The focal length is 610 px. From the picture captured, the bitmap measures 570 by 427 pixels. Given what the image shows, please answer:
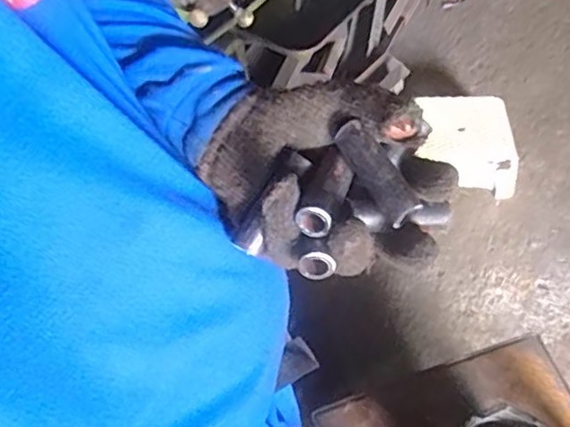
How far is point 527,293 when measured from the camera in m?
1.523

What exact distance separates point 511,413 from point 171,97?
28.75 inches

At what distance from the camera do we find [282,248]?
357 mm

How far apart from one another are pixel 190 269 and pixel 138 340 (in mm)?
50

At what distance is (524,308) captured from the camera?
149.5 centimetres

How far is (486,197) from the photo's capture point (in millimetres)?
1699

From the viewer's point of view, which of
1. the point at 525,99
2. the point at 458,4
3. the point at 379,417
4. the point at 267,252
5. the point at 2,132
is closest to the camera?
the point at 2,132

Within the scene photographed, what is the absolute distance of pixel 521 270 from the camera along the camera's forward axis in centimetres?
156.7

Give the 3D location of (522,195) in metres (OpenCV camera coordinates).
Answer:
(0.699, -0.053, 1.706)

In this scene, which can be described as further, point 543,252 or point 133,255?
point 543,252

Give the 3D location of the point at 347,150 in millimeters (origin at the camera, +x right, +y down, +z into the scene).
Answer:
(39, -37, 365)

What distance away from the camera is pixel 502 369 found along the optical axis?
1.059 metres

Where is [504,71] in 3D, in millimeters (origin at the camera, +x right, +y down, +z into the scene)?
(766, -490, 2044)

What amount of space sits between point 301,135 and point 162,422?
0.614 feet

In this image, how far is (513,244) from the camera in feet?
5.290

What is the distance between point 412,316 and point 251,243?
1222 mm

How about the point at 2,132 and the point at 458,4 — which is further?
the point at 458,4

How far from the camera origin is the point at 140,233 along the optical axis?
0.321m

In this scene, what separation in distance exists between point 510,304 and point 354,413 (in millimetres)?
665

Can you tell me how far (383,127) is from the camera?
34.3 centimetres

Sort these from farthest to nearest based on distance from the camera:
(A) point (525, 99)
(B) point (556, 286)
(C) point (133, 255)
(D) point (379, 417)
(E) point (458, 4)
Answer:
(E) point (458, 4)
(A) point (525, 99)
(B) point (556, 286)
(D) point (379, 417)
(C) point (133, 255)

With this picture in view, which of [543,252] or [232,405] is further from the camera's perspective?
[543,252]

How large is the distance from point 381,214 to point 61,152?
0.567 feet
